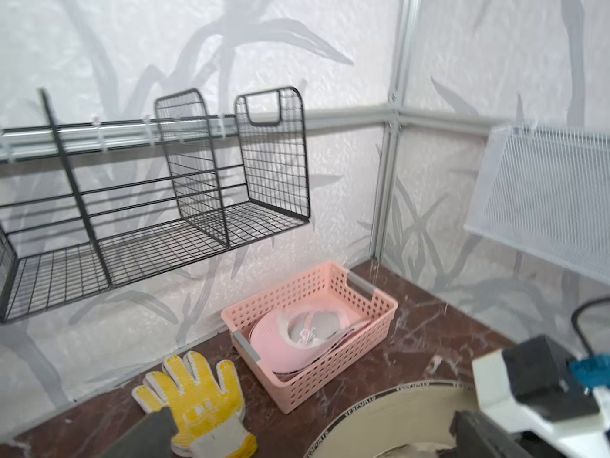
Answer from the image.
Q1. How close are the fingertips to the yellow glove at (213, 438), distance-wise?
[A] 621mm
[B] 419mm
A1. B

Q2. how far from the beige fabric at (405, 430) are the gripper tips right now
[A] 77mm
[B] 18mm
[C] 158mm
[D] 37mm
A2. C

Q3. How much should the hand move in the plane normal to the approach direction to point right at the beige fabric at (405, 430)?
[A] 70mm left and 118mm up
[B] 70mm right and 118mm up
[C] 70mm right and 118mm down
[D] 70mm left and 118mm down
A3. C

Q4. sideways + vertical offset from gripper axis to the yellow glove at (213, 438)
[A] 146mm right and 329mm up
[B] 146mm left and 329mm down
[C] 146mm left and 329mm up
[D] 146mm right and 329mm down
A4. B

